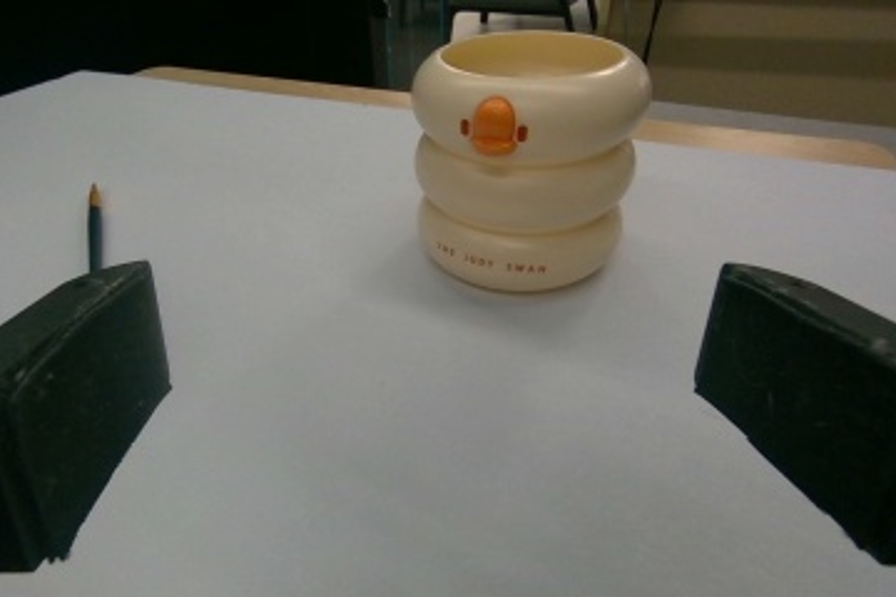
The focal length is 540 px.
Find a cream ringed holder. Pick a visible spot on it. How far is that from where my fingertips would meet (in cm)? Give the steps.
Where the fingertips would meet: at (445, 329), depth ≈ 11.2 cm
Cream ringed holder: at (528, 155), depth ≈ 21.1 cm
Forward = object depth − fingertip depth = 21.1 − 11.2 = 9.9 cm
Right of the fingertips ≈ 4.1 cm
Down from the fingertips ≈ -6.2 cm
Distance = √(forward² + right² + down²) = √(9.9² + 4.1² + (-6.2)²) = 12.4 cm
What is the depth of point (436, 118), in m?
0.22
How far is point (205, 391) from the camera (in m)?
0.22
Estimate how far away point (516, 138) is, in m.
0.21
